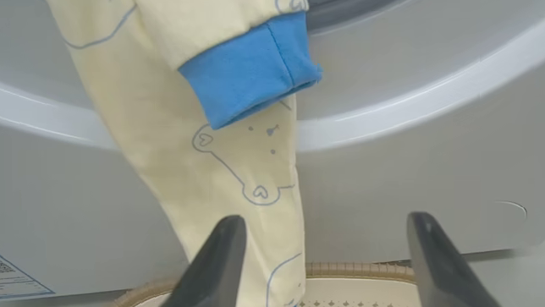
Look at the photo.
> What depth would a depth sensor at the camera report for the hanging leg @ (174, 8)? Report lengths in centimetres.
16.4cm
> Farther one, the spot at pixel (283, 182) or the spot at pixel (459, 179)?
the spot at pixel (459, 179)
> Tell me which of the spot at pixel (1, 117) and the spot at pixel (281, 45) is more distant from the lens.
the spot at pixel (1, 117)
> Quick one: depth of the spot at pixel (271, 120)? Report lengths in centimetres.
20.2cm
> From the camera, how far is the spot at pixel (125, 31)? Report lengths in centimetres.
17.6cm
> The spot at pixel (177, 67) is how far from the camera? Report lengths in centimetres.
17.2cm
